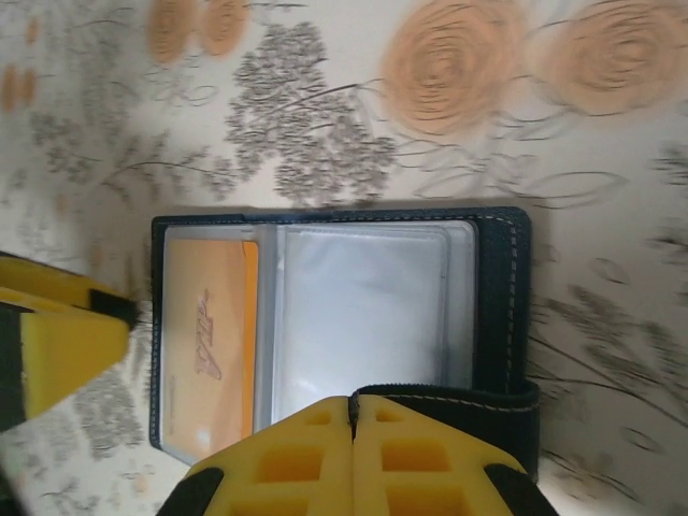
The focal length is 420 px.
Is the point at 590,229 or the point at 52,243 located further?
the point at 52,243

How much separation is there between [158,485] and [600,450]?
190 mm

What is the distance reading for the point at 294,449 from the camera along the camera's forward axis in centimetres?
7.0

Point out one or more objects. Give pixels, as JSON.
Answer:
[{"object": "clear pocket", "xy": [366, 312]}]

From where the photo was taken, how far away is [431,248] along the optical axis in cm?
11.4

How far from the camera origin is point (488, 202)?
0.11 m

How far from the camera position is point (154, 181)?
201 mm

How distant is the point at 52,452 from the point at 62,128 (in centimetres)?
20.7

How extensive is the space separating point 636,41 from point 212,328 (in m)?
0.16

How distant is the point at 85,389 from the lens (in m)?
0.24

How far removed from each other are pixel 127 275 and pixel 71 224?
7.4cm

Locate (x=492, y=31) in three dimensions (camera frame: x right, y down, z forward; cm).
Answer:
(3.8, -5.9, 10.9)

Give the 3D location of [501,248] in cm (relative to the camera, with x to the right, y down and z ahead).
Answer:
(3.8, -0.2, 10.3)

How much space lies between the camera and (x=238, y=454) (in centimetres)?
6.6

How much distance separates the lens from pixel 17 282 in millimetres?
182

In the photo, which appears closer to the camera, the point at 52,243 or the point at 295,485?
the point at 295,485

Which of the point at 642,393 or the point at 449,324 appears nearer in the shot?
the point at 642,393

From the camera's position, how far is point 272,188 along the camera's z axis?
15.5 cm
